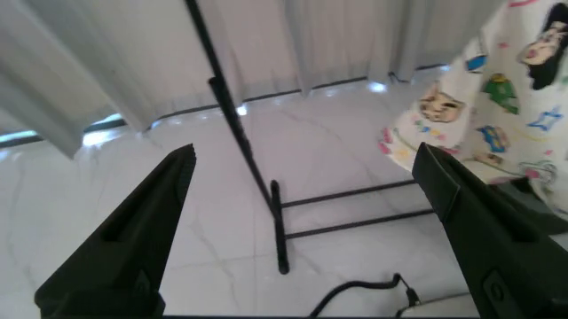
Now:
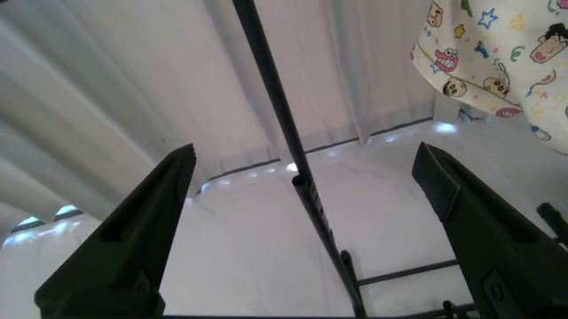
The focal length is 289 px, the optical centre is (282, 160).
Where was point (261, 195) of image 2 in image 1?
[208, 134]
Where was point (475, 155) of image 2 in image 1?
[395, 111]
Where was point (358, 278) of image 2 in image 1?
[282, 202]
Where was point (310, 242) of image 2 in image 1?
[247, 174]
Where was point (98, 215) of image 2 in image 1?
[45, 141]
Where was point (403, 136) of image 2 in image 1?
[341, 92]
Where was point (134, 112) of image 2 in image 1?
[85, 38]
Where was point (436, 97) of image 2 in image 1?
[371, 59]
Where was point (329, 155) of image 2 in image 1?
[275, 103]
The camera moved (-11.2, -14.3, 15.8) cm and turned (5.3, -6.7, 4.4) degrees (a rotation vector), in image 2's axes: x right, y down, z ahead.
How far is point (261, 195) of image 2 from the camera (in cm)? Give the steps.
In image 1: (208, 134)
Lens distortion: small
Corrected for the turn = (208, 134) rotated by (-5.3, 6.7, -4.4) degrees = (243, 165)
Shift in y = 165 − 195 = -30 px
Pixels from centre = 165 − 160 = 5 px
Depth = (focal length × move down − pixels from centre × move ahead) ÷ shift = (289 × (-14.3) − 5 × 15.8) ÷ (-30) = (-4132.7 − 79) ÷ (-30) = -4211.7 ÷ (-30) = 140.4 cm
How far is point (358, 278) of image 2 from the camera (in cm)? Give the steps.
In image 1: (282, 202)
Lens distortion: small
Corrected for the turn = (282, 202) rotated by (-5.3, 6.7, -4.4) degrees = (321, 229)
Shift in y = 229 − 278 = -49 px
Pixels from centre = 229 − 160 = 69 px
Depth = (focal length × move down − pixels from centre × move ahead) ÷ shift = (289 × (-14.3) − 69 × 15.8) ÷ (-49) = (-4132.7 − 1090.2) ÷ (-49) = -5222.9 ÷ (-49) = 106.6 cm
